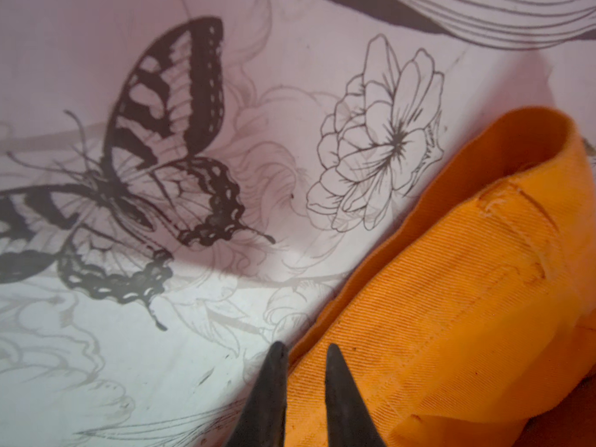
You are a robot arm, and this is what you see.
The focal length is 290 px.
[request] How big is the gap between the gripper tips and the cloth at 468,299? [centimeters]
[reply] 8 cm.
